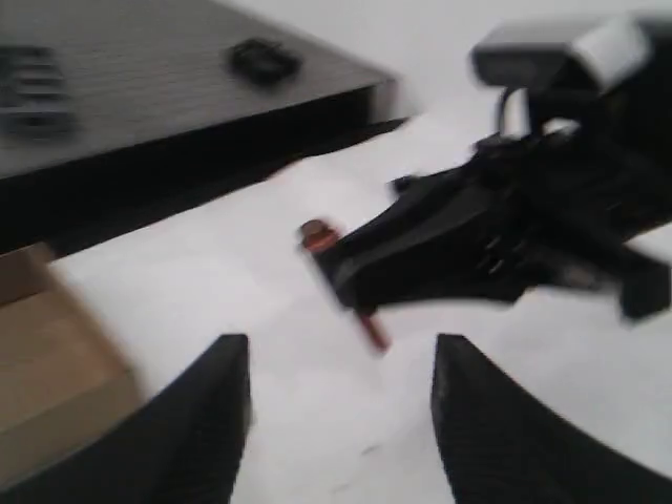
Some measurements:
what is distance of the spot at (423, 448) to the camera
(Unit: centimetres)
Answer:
The depth is 37.8 cm.
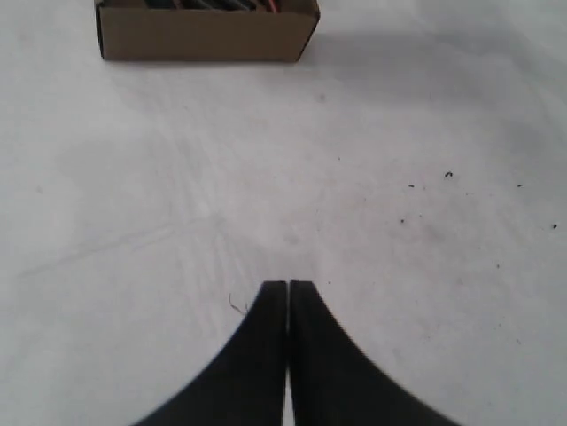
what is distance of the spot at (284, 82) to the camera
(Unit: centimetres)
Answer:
The depth is 35.7 cm.
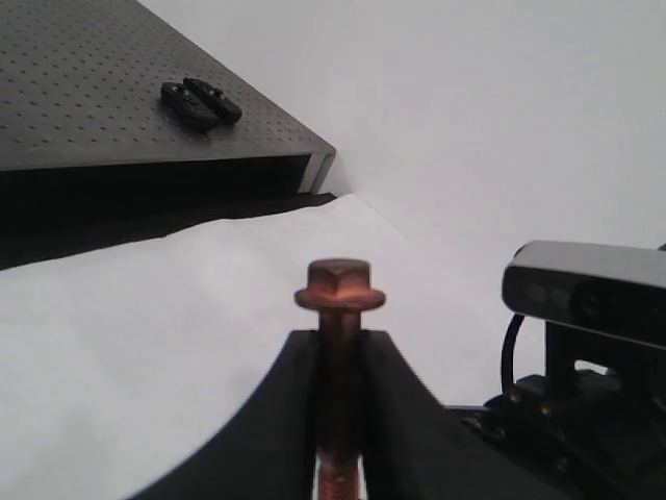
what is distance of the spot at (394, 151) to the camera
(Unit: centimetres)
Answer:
The depth is 80.4 cm.
